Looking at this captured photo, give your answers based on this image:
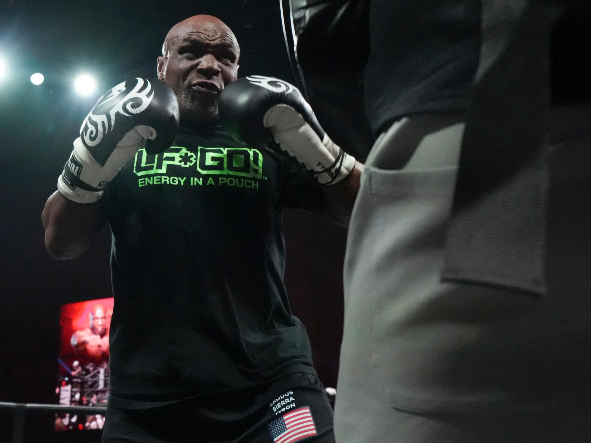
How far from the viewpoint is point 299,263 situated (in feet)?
18.7

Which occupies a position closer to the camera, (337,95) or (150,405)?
(337,95)

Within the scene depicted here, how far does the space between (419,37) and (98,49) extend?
4.89 m

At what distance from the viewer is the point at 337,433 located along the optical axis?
55 centimetres

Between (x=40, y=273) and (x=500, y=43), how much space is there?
5.81 meters

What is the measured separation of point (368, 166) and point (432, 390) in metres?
0.20

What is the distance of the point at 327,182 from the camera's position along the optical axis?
1624 millimetres

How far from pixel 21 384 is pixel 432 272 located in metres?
5.78

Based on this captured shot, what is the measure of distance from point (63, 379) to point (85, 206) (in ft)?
14.6

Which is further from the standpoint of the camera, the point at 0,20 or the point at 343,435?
the point at 0,20

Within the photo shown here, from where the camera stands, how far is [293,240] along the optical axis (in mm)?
5756

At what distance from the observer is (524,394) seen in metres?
0.44

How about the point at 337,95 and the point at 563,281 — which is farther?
the point at 337,95

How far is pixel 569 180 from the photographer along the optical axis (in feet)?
1.45

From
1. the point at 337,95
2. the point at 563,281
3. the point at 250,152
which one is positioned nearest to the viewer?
the point at 563,281

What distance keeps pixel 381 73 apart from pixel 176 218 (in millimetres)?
1065

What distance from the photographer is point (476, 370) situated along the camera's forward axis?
0.45 meters

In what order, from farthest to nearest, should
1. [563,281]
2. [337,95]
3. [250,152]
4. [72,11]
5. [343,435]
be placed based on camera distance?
[72,11] > [250,152] > [337,95] > [343,435] > [563,281]

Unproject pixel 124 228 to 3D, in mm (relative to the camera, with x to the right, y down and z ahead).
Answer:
(-437, 17, 1597)

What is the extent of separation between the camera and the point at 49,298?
5.67 meters

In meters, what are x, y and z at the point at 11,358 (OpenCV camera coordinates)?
(-2.50, 1.21, 5.52)

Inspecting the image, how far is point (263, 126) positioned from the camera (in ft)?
4.76

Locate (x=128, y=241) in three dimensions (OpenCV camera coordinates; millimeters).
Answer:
(-419, 51, 1565)
